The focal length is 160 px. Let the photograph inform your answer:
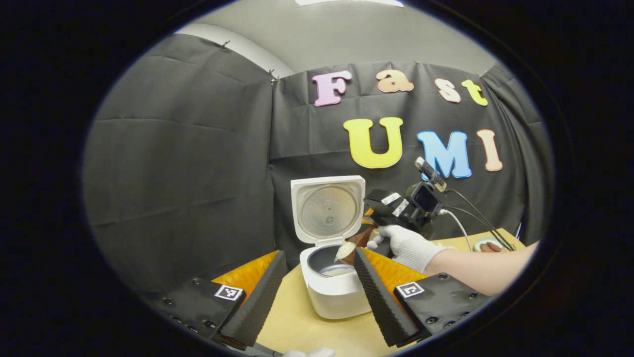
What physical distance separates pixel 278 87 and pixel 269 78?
0.139 m

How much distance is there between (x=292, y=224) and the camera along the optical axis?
1.055m

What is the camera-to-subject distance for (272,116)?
107.7 cm

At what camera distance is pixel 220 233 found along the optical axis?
67.3 centimetres

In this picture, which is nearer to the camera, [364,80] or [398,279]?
[398,279]

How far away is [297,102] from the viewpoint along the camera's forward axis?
1028 mm

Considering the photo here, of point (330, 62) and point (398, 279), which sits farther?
point (330, 62)

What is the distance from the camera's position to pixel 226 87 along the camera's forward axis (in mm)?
676

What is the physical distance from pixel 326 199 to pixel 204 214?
1.940 ft

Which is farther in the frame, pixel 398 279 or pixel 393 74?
pixel 393 74

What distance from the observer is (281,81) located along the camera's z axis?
108.4cm

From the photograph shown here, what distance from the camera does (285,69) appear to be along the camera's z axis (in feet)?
6.863

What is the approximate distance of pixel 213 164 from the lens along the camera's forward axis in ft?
2.220

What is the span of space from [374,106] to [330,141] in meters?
0.395

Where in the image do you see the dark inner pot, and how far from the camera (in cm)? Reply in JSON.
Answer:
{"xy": [330, 260], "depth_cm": 56.7}

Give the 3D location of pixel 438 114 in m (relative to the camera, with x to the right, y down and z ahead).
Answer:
(0.766, -0.478, 0.693)

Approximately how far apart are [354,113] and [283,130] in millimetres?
509

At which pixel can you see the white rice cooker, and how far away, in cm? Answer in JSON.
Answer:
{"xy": [337, 297], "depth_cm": 26.0}

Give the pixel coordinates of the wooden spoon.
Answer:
[352,246]

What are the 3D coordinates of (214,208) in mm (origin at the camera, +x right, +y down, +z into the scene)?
(-514, 154, 666)
